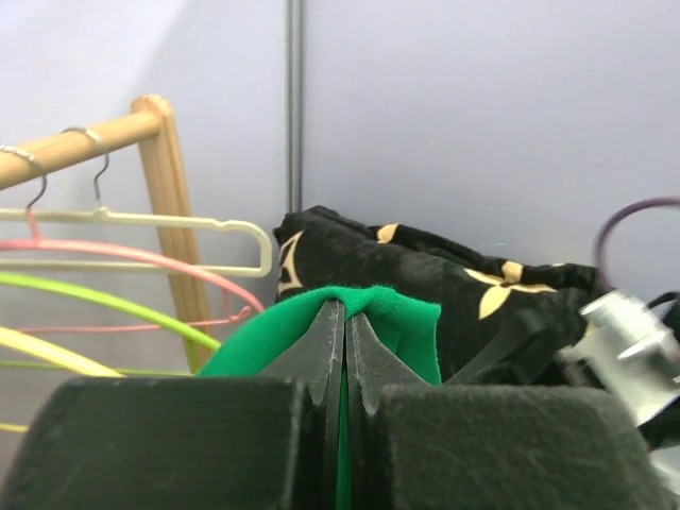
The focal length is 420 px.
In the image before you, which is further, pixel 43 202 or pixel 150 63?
pixel 150 63

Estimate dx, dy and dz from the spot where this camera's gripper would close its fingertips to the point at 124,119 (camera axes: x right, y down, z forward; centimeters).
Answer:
(-22.4, -16.0, 26.7)

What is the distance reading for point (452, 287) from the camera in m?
0.658

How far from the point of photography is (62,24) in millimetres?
497

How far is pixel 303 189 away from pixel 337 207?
0.312ft

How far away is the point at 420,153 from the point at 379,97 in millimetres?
129

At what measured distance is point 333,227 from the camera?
79.4cm

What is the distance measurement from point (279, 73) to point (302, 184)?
24.1cm

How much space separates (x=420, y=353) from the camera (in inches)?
5.76

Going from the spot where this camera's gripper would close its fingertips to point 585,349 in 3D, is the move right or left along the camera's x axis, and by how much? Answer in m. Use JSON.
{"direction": "right", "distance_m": 0.157}

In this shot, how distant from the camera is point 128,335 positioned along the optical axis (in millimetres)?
713

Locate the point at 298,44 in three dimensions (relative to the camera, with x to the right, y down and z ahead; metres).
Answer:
(-0.093, -0.414, 0.795)

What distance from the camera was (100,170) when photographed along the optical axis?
58.3cm

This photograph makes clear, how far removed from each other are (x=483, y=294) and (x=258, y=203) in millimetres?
500

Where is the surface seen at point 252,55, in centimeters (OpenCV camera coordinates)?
(-16.9, -36.6, 74.2)

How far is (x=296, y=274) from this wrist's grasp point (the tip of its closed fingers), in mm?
609

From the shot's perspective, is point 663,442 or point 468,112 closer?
point 663,442

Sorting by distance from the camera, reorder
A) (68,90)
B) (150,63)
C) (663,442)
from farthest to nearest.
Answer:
(150,63), (68,90), (663,442)

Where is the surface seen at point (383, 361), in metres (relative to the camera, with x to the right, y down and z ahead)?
(0.008, 0.022, 0.089)

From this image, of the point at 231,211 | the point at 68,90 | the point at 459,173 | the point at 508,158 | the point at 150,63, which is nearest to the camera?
the point at 68,90

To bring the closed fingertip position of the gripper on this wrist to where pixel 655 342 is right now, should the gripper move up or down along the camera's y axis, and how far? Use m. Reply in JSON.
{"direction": "down", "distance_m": 0.027}

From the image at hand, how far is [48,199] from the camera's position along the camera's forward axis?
538 mm

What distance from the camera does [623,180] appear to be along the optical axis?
623mm

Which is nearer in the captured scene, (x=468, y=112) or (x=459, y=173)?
(x=468, y=112)

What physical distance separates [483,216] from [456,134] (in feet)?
0.514

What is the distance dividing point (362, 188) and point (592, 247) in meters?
0.439

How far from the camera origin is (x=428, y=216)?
0.822 meters
